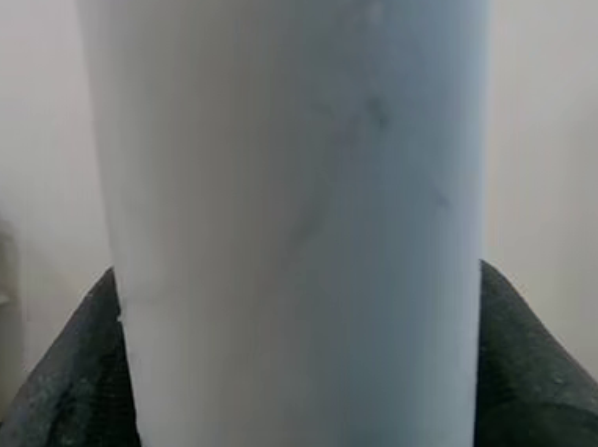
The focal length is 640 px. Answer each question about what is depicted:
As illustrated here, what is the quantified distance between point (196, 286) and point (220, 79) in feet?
0.067

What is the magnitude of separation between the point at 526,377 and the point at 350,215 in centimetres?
2.5

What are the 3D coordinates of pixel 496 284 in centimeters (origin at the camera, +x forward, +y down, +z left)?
(8.5, 0.8, -2.5)

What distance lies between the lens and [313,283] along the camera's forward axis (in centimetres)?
6.3

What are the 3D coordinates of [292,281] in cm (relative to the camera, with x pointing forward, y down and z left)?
(6.3, 0.6, 0.1)

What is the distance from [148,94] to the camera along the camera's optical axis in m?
0.061

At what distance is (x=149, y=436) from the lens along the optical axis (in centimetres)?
6.0

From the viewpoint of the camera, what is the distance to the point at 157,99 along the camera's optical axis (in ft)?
0.199

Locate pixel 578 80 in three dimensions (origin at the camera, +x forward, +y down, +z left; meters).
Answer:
(0.791, -0.171, -0.331)

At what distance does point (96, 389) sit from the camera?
63mm

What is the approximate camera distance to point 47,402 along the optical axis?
0.201 ft

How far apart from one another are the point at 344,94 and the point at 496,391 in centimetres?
3.4

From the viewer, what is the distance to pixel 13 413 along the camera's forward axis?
63mm

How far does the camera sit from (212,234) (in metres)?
0.063

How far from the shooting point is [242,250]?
63 millimetres

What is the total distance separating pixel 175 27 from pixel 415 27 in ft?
0.074

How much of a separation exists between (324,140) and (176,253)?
1.8cm
